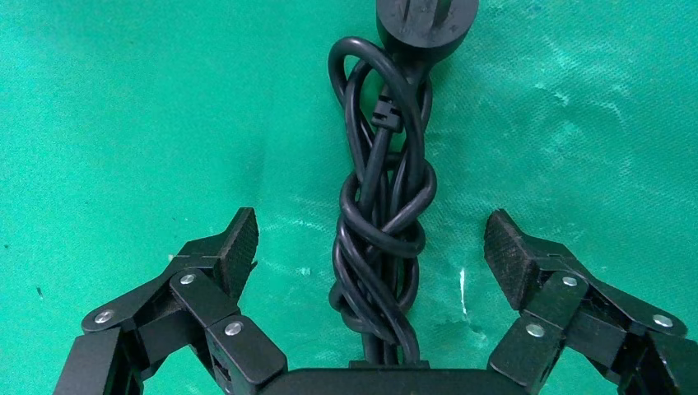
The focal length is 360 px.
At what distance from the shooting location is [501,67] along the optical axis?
0.506 feet

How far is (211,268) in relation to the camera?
11.4 cm

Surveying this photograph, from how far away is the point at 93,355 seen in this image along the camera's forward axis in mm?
79

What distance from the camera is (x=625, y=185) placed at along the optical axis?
0.151 m

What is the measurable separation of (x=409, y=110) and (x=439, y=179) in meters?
0.043

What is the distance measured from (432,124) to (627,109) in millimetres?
79

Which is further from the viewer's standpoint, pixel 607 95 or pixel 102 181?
pixel 102 181

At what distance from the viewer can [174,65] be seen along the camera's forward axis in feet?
0.604

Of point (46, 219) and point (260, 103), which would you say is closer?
point (260, 103)

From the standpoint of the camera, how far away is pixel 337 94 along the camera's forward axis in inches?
6.30

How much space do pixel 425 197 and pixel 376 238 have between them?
2.7cm

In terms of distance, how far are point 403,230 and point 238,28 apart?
12.6 centimetres

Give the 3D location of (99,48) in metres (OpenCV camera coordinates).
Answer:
(-0.136, -0.084, 0.192)

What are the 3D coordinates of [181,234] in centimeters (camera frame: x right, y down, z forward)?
(-9.3, 1.8, 19.8)

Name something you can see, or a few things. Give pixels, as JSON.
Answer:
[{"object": "data cable", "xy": [382, 222]}]

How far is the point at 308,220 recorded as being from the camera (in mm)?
181

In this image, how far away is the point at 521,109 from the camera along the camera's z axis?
0.155m

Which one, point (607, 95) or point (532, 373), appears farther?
point (607, 95)
